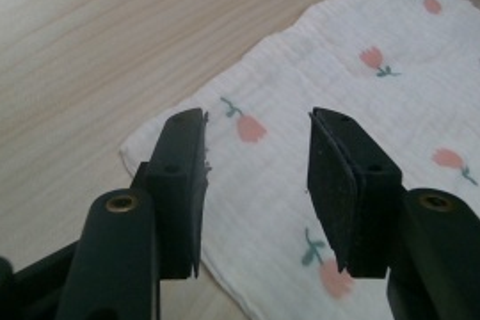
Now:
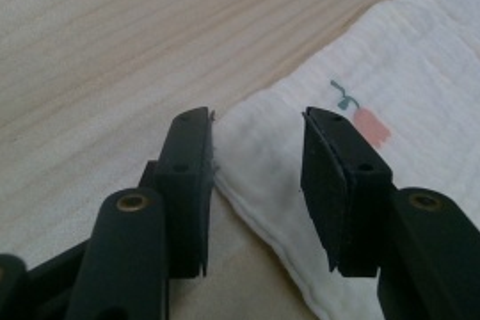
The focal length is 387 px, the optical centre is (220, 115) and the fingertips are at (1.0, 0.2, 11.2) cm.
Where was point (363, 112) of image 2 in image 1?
[246, 118]
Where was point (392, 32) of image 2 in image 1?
[276, 57]
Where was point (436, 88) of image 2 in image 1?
[308, 96]
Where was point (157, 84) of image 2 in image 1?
[92, 110]
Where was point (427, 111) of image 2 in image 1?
[297, 114]
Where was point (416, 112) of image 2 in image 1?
[289, 115]
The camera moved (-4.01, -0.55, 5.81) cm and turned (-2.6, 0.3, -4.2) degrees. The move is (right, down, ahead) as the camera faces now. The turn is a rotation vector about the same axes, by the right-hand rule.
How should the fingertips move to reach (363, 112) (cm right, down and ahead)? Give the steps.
Match in image 1: (246, 118)
Lens distortion: small
Without the rotation = (246, 118) rotated by (2.6, -0.3, 4.2) degrees = (244, 102)
Parallax in x = 244 - 363 = -119 px
Pixels from centre = 244 - 220 = 24 px
Depth = (focal length · move right - pixels from centre · move ahead) / parallax = (387 · (-4.01) - 24 · 5.81) / (-119) = (-1551.87 - 139.44) / (-119) = -1691.31 / (-119) = 14.2 cm
Right of the camera = (x - centre x) · depth / focal length = (363 - 220) · 14.2 / 387 = 5.2 cm
Down from the camera = (y - centre y) · depth / focal length = (112 - 115) · 14.2 / 387 = -0.1 cm
Offset = (right, down, depth) - fingertips = (5.2, -0.1, 14.2) - (1.0, 0.2, 11.2) = (4.2, -0.3, 3.0) cm
Would the fingertips close on that exact spot? no
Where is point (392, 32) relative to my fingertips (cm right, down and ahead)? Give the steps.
Match in image 1: (276, 57)
Lens distortion: small
Without the rotation = (276, 57) rotated by (2.6, -0.3, 4.2) degrees = (279, 43)
Parallax in x = 279 - 392 = -113 px
Pixels from centre = 279 - 220 = 59 px
Depth = (focal length · move right - pixels from centre · move ahead) / parallax = (387 · (-4.01) - 59 · 5.81) / (-113) = (-1551.87 - 342.79) / (-113) = -1894.66 / (-113) = 16.8 cm
Right of the camera = (x - centre x) · depth / focal length = (392 - 220) · 16.8 / 387 = 7.5 cm
Down from the camera = (y - centre y) · depth / focal length = (32 - 115) · 16.8 / 387 = -3.6 cm
Offset = (right, down, depth) - fingertips = (7.5, -3.6, 16.8) - (1.0, 0.2, 11.2) = (6.5, -3.8, 5.6) cm
Would the fingertips close on that exact spot? no
